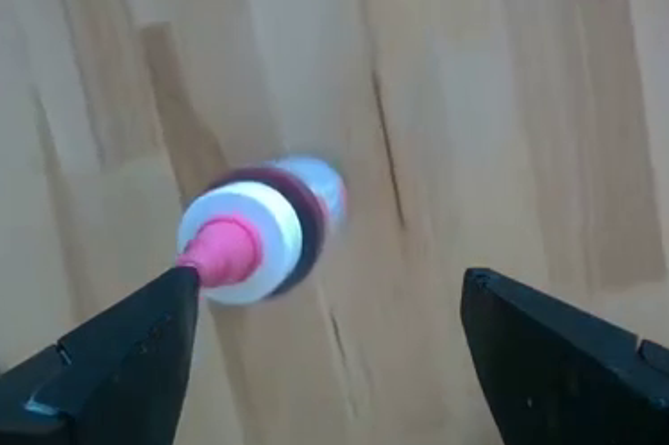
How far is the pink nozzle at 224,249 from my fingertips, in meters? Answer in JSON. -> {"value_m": 0.03}
